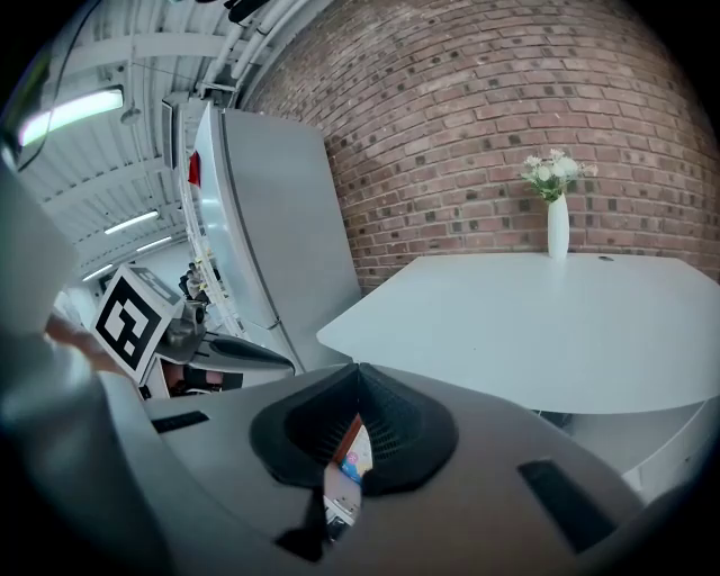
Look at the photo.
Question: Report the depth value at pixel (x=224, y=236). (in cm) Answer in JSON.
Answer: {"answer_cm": 50.0}

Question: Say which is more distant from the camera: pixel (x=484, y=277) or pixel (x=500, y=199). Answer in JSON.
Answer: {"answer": "pixel (x=500, y=199)"}

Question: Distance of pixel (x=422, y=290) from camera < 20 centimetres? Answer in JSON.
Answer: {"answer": false}

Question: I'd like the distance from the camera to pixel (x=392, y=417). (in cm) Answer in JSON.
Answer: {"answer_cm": 6.7}

